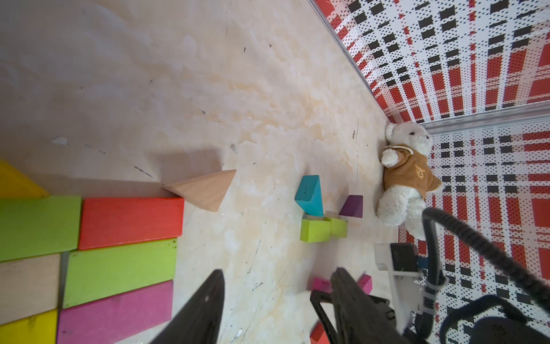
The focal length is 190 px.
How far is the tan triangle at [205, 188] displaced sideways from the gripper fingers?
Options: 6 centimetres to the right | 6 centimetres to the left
6 centimetres to the left
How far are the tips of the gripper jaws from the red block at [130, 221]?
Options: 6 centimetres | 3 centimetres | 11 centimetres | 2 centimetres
11 centimetres
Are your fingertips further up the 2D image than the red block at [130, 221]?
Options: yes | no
no
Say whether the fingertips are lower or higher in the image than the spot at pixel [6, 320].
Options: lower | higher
higher
